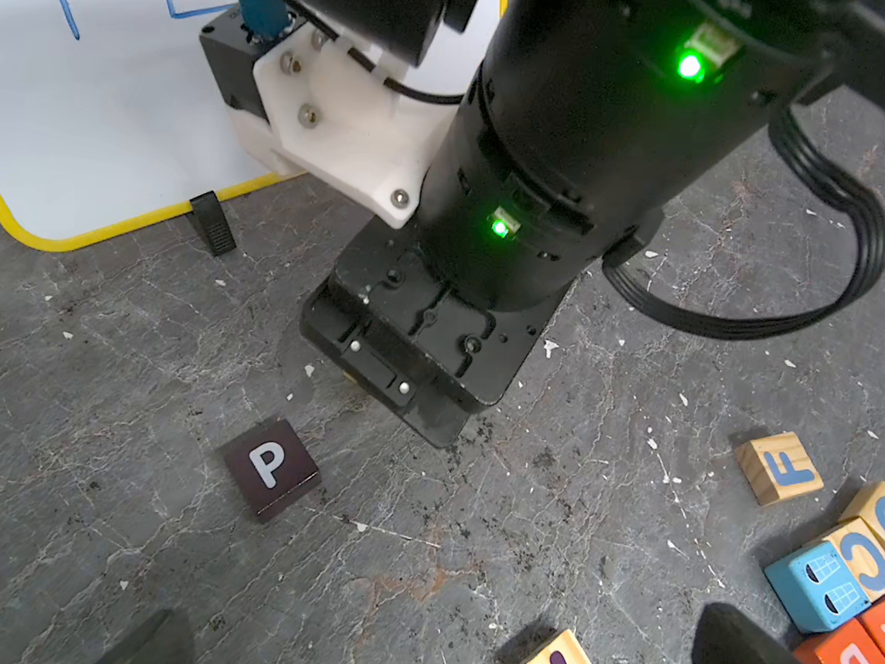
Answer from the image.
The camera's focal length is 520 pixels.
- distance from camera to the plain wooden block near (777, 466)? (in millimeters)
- 265 millimeters
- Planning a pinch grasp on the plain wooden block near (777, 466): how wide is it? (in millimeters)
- 34 millimeters
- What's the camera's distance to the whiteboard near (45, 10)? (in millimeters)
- 209 millimeters
